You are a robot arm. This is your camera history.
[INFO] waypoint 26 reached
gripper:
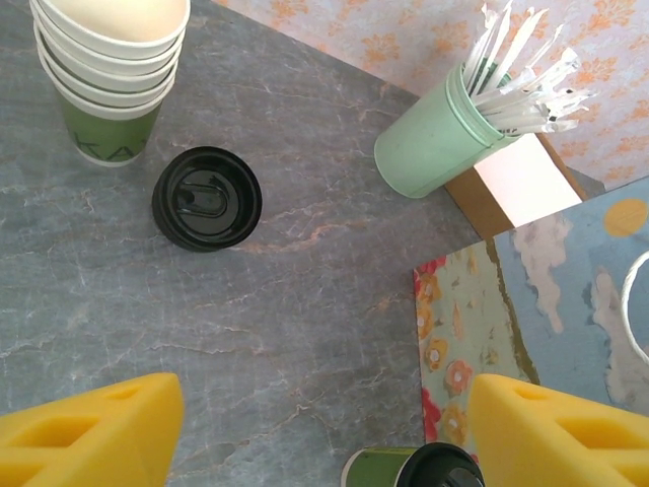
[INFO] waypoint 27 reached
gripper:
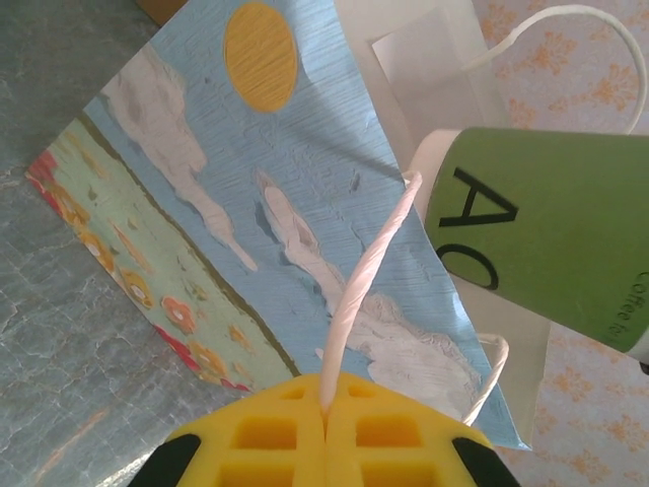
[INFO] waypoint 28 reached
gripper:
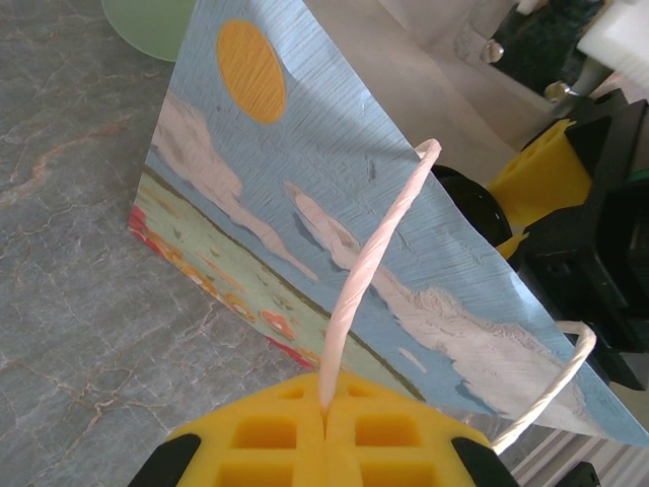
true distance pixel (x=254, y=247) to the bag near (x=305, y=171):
74 mm
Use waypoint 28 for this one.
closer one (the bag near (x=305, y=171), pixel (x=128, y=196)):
The bag near (x=305, y=171)
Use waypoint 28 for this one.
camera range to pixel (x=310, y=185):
120 mm
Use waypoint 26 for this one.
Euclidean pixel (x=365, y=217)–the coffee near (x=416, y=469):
282 mm
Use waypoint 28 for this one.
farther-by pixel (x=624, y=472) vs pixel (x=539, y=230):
418 mm
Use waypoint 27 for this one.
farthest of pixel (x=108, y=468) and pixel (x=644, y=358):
Pixel (x=108, y=468)
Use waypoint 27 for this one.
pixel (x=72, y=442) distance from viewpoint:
275 mm
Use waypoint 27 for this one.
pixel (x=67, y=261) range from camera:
286 mm
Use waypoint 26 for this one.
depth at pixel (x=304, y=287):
423 mm
